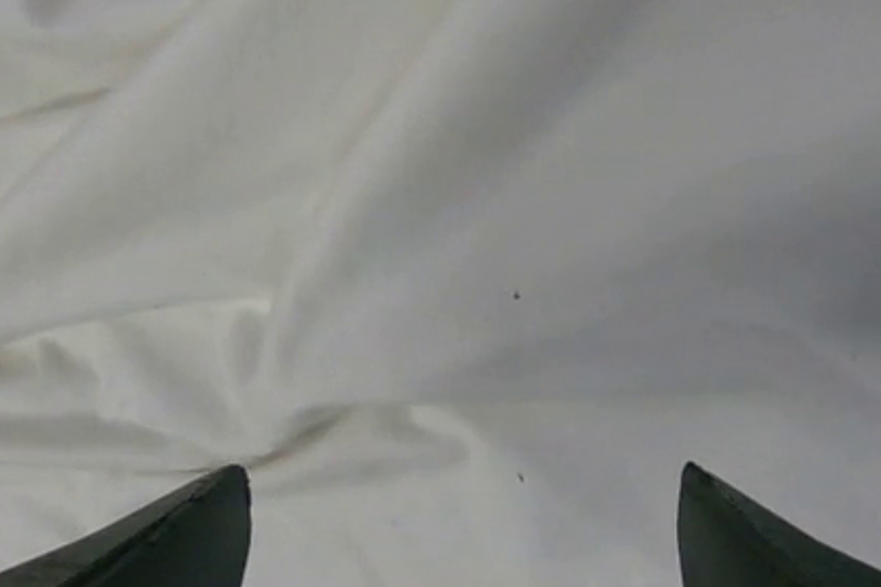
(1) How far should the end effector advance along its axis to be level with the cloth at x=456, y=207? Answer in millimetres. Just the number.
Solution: 74
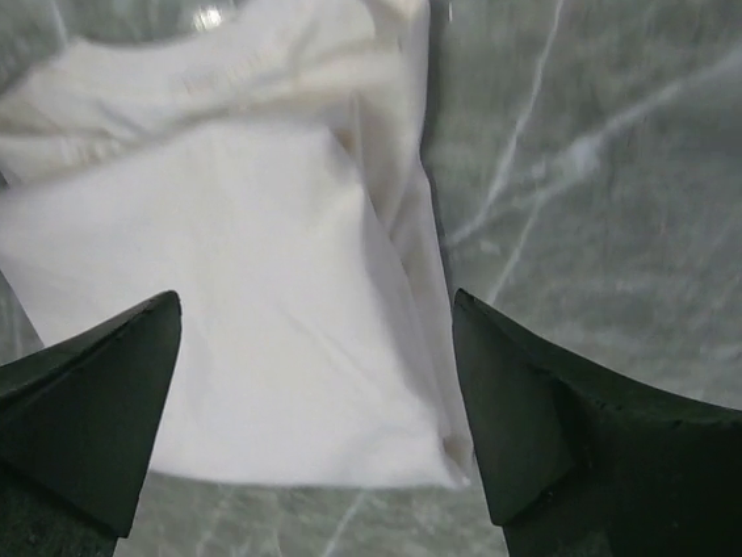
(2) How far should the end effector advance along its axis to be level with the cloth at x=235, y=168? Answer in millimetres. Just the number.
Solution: 89
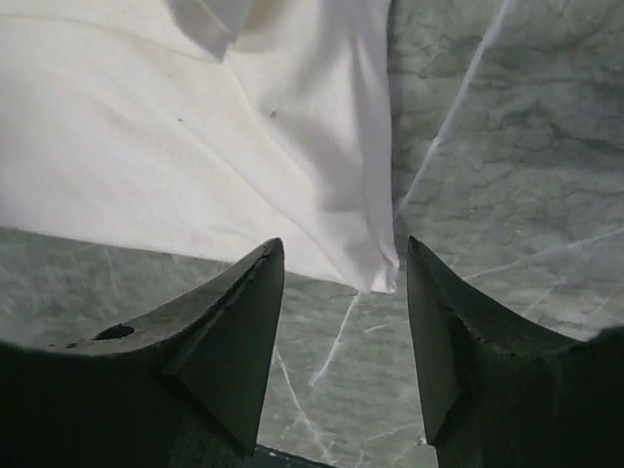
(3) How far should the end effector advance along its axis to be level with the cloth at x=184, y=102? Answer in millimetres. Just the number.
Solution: 62
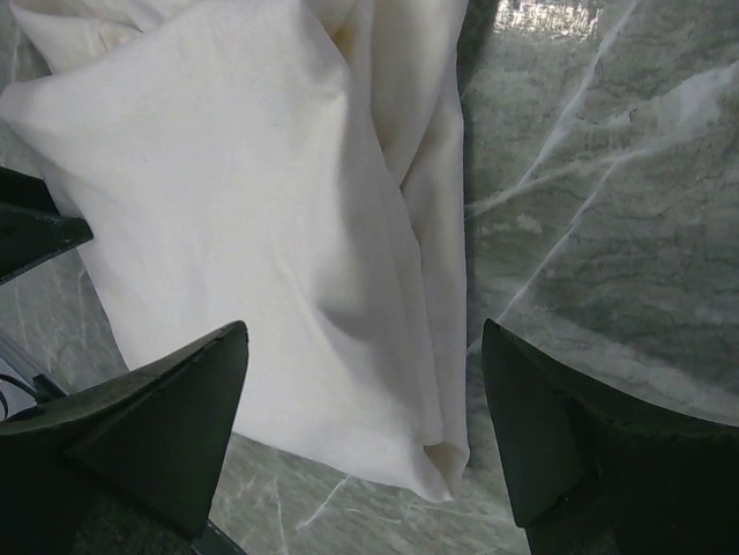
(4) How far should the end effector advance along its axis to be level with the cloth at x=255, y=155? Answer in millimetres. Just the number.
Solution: 59
